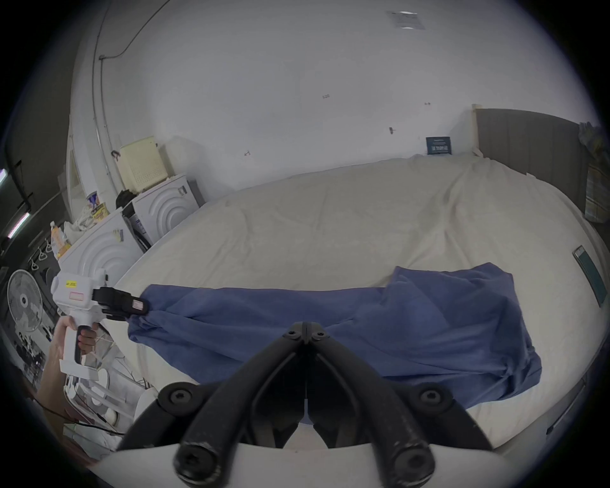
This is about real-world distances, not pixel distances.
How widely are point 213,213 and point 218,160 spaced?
64.9 centimetres

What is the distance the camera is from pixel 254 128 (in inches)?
41.16

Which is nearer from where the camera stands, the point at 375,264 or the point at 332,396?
the point at 332,396

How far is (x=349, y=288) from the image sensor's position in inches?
10.14

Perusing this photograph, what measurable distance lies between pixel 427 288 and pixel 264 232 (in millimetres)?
413

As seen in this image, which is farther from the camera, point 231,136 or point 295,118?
point 231,136

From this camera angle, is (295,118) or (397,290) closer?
(397,290)

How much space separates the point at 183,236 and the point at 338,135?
3.375 ft

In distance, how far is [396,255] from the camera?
281 mm

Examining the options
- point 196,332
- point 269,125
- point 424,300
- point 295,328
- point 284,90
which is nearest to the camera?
point 295,328

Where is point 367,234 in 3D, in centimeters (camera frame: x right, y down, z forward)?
(12.7, -1.9, 35.1)

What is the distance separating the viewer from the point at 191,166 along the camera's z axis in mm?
1335

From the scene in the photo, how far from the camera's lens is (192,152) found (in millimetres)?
1252

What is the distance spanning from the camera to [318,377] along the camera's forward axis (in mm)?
74

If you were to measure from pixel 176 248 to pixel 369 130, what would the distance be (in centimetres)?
118.3

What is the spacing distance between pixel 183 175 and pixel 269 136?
82.3 cm

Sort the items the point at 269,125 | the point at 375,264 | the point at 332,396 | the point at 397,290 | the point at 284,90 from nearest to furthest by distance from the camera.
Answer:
the point at 332,396 < the point at 397,290 < the point at 375,264 < the point at 284,90 < the point at 269,125

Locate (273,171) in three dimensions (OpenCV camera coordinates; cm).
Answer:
(-22.5, -51.6, 120.6)

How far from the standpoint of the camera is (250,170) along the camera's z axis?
124.2 cm

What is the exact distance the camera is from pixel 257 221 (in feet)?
1.877

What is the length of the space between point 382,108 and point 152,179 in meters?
1.818

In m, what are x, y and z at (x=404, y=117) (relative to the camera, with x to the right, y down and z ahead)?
(0.587, -0.744, 0.784)

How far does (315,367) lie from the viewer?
0.254 ft
